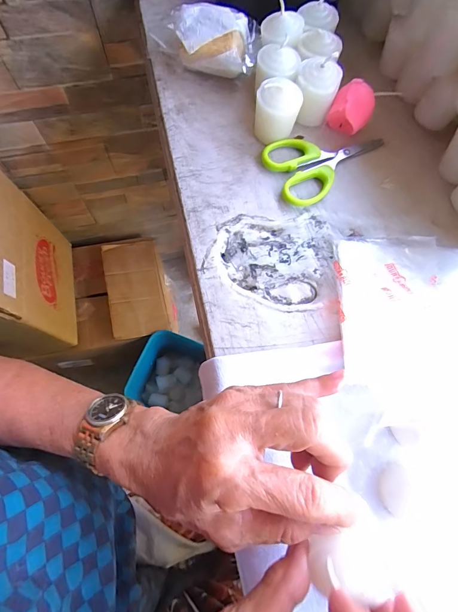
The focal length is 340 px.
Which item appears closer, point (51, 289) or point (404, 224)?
point (404, 224)

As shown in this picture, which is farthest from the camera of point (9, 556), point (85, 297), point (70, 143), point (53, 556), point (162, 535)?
point (85, 297)

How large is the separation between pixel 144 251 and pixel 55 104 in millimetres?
390

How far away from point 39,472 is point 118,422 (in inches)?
2.46

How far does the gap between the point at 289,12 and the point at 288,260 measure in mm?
222

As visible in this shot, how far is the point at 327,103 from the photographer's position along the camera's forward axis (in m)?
0.29

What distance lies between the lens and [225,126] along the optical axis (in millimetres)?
313

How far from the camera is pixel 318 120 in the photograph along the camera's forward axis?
0.31 metres

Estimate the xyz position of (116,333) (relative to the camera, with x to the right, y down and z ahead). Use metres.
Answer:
(-0.260, 0.064, 0.778)

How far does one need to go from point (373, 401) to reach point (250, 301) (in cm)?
11.4

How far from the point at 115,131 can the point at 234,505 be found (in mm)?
626

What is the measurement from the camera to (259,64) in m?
0.29

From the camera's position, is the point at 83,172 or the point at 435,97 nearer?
the point at 435,97

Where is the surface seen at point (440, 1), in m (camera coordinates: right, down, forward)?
(0.159, -0.228, 0.252)

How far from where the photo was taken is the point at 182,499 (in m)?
0.17

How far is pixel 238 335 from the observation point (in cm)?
25.7

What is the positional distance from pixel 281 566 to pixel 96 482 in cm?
16.0

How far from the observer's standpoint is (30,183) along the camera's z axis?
0.66 m

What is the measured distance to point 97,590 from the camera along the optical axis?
0.735 feet

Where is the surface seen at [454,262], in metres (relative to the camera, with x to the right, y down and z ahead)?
(0.181, -0.035, 0.269)

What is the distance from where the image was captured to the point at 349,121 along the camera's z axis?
0.30 meters

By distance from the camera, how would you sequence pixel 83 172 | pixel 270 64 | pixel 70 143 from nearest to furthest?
1. pixel 270 64
2. pixel 70 143
3. pixel 83 172

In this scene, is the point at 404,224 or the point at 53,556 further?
the point at 404,224
